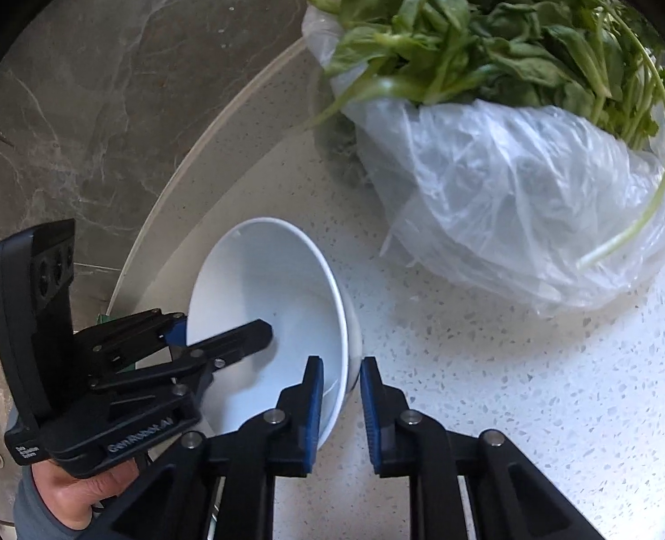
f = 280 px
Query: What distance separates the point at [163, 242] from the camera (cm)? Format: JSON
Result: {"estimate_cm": 29}
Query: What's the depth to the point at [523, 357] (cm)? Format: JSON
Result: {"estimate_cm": 9}
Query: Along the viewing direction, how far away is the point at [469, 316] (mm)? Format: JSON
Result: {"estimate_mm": 108}
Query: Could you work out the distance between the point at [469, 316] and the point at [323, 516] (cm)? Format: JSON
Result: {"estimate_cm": 16}
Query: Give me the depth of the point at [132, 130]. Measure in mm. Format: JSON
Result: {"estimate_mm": 159}
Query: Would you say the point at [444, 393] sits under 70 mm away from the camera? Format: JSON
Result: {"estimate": false}
